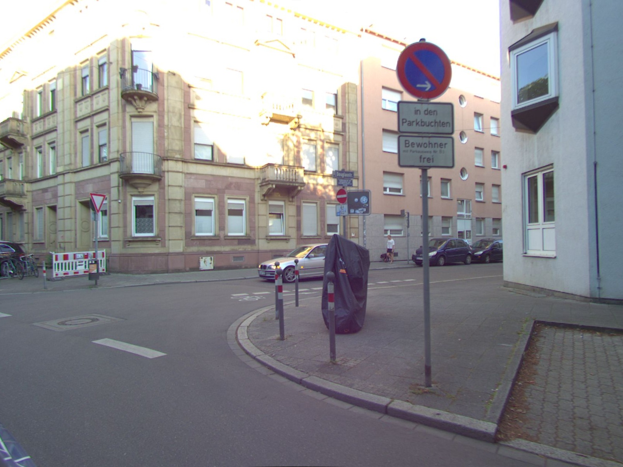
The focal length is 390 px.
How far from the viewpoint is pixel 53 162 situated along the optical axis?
2202cm

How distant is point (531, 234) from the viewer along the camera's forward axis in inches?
405

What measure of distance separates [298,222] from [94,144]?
36.2 ft

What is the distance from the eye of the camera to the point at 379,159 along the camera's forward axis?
2510 centimetres

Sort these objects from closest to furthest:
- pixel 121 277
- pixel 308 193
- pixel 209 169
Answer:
pixel 121 277, pixel 209 169, pixel 308 193

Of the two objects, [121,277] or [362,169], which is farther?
[362,169]

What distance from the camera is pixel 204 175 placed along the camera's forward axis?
18.6m

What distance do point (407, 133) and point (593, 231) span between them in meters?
6.34

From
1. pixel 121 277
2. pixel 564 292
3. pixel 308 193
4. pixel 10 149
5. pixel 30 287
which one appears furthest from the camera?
pixel 10 149

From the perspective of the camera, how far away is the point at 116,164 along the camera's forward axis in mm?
17411

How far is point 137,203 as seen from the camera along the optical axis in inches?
686

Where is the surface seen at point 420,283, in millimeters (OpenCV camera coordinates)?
(3989, 1766, 14368)

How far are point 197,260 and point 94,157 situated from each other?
7.25 meters

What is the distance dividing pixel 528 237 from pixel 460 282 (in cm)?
360

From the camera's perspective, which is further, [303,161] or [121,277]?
[303,161]

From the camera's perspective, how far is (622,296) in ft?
25.3

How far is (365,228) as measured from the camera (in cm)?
2405

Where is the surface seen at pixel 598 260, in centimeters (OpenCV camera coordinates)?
(569, 51, 792)

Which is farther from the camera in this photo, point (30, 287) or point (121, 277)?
point (121, 277)

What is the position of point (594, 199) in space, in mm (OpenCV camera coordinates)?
(5648, -666, 7957)

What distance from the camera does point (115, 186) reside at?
17490mm

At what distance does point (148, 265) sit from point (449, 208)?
21.3m

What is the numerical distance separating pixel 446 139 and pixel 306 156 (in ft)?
61.5
